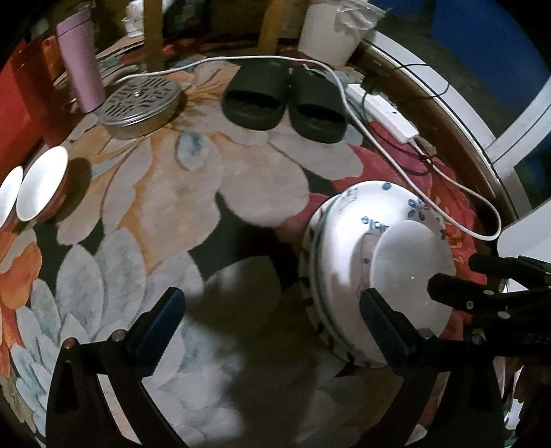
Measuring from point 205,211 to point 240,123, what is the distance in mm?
143

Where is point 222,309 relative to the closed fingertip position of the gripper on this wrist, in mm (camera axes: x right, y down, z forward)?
(-48, 38, 50)

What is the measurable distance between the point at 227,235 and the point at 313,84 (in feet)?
0.90

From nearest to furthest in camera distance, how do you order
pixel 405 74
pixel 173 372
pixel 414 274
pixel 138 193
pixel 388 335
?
pixel 388 335 → pixel 173 372 → pixel 414 274 → pixel 138 193 → pixel 405 74

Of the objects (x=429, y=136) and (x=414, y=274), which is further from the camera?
(x=429, y=136)

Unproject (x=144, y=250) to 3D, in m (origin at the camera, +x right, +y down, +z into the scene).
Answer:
(-0.130, 0.021, 0.184)

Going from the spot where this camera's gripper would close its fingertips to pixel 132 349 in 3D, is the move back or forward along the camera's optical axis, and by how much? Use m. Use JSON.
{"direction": "back", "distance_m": 0.073}

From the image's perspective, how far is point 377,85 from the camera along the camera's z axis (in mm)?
347

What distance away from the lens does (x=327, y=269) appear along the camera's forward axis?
0.16 m

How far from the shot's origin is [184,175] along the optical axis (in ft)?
0.74

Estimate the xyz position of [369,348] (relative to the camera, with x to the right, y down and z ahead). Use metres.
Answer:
(0.077, 0.097, 0.141)

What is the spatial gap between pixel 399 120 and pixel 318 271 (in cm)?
41.1

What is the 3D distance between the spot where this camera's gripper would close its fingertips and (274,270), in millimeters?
76

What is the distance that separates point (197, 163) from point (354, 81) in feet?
1.60

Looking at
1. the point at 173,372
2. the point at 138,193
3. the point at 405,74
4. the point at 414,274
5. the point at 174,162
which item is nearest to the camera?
the point at 173,372

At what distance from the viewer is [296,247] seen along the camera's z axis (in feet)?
0.72

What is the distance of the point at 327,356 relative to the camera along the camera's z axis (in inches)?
7.10

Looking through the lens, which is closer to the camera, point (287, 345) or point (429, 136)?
point (287, 345)

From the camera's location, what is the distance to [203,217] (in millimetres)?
211

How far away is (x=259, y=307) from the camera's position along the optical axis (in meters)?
0.19

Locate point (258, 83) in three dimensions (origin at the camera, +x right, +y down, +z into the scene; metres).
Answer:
(-0.024, -0.216, 0.259)

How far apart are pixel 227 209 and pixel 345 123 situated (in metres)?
0.23

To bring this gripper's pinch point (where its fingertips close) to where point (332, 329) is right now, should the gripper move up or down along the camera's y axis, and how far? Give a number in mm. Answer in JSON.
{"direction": "down", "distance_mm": 43}

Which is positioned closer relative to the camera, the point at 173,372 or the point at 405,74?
the point at 173,372

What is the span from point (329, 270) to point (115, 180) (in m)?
0.26

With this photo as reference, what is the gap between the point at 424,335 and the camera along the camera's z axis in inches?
2.45

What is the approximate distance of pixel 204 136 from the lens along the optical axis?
25.5 centimetres
